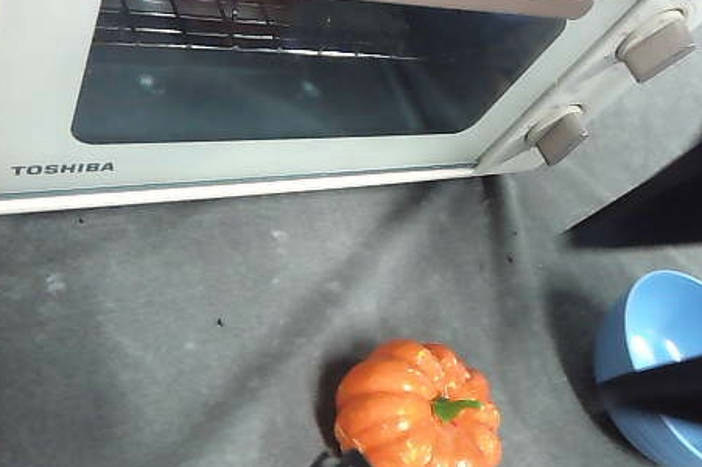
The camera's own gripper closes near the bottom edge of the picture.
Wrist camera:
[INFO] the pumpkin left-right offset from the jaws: right by 3.6 centimeters
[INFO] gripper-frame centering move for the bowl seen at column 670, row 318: right by 23.1 centimeters, down by 11.3 centimeters
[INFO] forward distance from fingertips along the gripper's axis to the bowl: 34.9 centimeters
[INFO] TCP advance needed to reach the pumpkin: 17.7 centimeters
